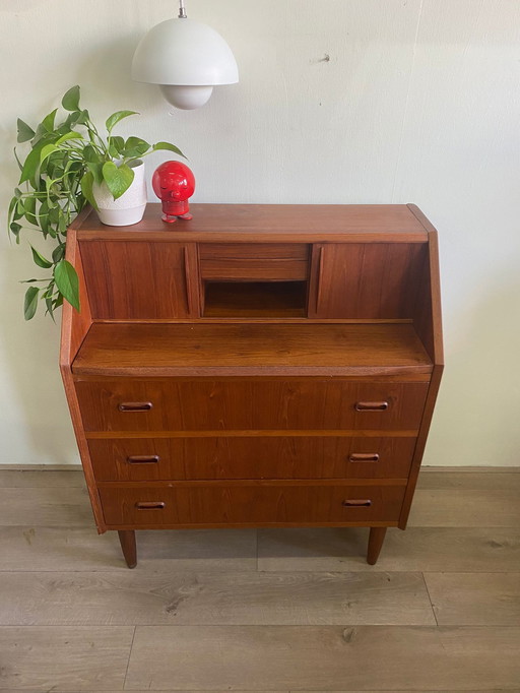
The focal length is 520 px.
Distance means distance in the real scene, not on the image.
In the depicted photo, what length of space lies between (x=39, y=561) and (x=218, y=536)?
1.92 ft

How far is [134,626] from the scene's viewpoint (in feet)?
4.91

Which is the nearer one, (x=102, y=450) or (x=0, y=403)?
(x=102, y=450)

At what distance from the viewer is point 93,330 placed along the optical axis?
1.37 meters

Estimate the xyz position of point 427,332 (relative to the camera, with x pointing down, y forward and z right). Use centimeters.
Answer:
(-3, 131, 42)

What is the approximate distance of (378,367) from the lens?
49.0 inches

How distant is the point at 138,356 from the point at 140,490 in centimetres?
42

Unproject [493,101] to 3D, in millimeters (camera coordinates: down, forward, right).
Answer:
(-662, 1394, 629)

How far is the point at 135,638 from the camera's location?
147cm

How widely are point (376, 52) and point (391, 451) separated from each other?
1.05 metres

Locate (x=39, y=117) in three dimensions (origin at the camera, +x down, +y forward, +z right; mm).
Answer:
(-619, 1396, -597)

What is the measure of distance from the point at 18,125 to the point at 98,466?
912 mm

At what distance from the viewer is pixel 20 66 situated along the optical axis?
134 cm

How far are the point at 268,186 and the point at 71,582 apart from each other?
1.36 m

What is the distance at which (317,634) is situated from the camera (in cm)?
148

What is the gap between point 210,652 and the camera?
144 centimetres

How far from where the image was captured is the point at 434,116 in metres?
1.41

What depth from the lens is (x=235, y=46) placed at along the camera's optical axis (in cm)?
133

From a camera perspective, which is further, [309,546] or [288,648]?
[309,546]

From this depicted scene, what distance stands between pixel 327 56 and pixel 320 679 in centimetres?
164

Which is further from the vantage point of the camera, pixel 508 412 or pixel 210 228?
pixel 508 412
